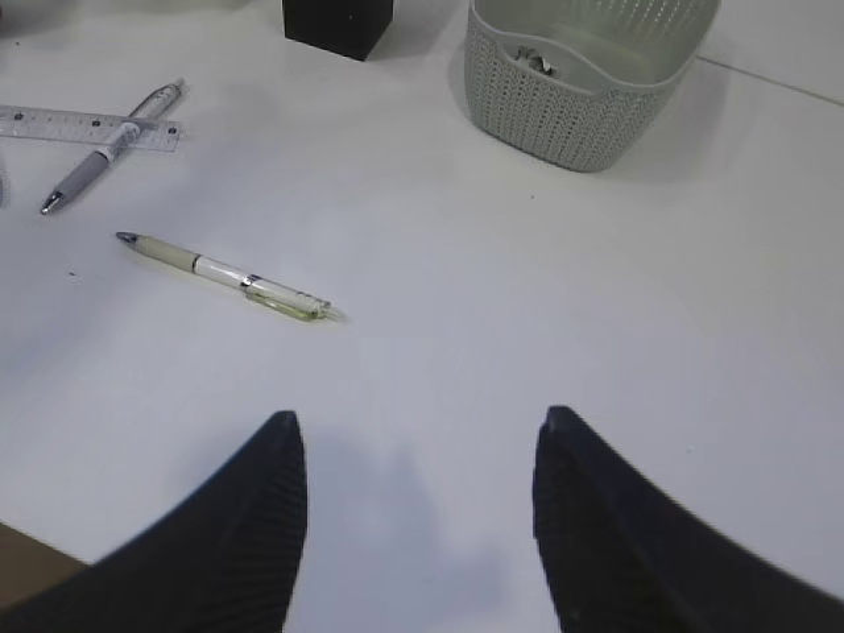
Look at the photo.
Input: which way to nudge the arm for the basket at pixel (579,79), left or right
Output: Right
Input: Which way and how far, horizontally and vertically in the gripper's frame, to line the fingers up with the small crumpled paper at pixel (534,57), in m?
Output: Right: 0.082 m and up: 0.037 m
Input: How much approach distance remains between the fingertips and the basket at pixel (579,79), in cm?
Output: 33.6 cm
